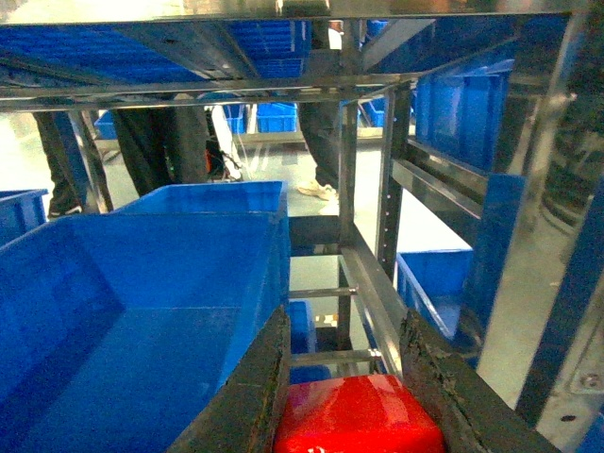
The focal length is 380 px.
closest to lens, the spot at pixel x=148, y=356 or the spot at pixel x=366, y=315 = The spot at pixel x=148, y=356
distance from camera to the spot at pixel x=79, y=328 = 22.5 in
the spot at pixel x=113, y=415 distance to camera = 17.3 in
camera-to-spot at pixel x=383, y=418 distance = 3.0 in
closer: the spot at pixel x=570, y=127 or the spot at pixel x=417, y=111 = The spot at pixel x=570, y=127
